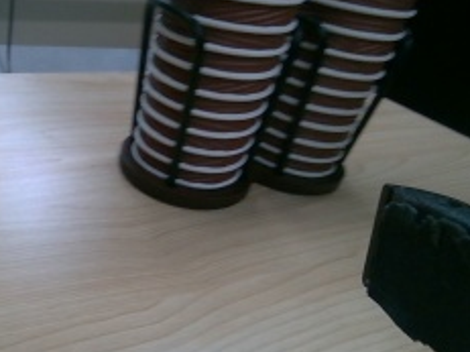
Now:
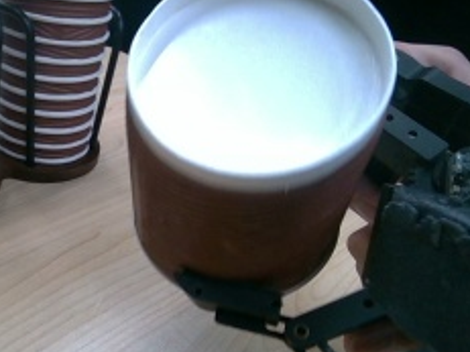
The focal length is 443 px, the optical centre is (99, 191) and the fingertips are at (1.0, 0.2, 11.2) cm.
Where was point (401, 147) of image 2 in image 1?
out of view
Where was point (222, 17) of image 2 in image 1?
out of view
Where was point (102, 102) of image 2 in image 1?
[362, 123]
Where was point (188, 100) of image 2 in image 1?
out of view
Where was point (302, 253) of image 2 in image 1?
out of view
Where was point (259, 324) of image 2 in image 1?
out of view
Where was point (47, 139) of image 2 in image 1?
[302, 150]
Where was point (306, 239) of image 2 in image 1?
out of view
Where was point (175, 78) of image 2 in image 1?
out of view
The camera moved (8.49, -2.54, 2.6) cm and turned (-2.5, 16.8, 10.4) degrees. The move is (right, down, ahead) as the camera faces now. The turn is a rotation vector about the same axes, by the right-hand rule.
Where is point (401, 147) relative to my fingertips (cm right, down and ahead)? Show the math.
Match in image 1: out of view, so can't triangulate
Estimated depth ~ 16.0 cm
Right of the camera = (x - centre x) * depth / focal length = (401 - 99) * 16.0 / 443 = 10.9 cm
Down from the camera = (y - centre y) * depth / focal length = (147 - 191) * 16.0 / 443 = -1.6 cm
Offset = (right, down, depth) - fingertips = (10.9, -1.6, 16.0) - (1.0, 0.2, 11.2) = (9.9, -1.8, 4.8) cm
Between the fingers? no
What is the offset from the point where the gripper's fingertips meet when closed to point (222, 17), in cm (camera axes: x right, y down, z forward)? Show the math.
Match in image 1: out of view, so can't triangulate
Estimated depth ~ 12.3 cm
Right of the camera = (x - centre x) * depth / focal length = (222 - 99) * 12.3 / 443 = 3.4 cm
Down from the camera = (y - centre y) * depth / focal length = (17 - 191) * 12.3 / 443 = -4.8 cm
Offset = (right, down, depth) - fingertips = (3.4, -4.8, 12.3) - (1.0, 0.2, 11.2) = (2.4, -5.0, 1.1) cm
Between the fingers? no
